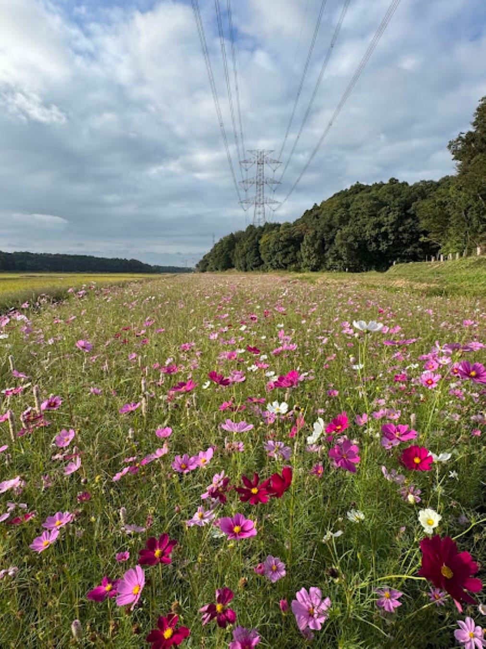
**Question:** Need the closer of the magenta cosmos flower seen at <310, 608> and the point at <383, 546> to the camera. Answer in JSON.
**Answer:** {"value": "magenta cosmos flower seen at <310, 608>"}

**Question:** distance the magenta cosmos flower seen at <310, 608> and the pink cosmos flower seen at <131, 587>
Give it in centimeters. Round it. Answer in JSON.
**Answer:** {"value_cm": 30}

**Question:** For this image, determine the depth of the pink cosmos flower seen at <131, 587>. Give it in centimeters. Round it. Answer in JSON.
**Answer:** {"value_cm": 69}

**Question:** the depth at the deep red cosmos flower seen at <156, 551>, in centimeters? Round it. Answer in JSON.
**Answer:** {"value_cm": 72}

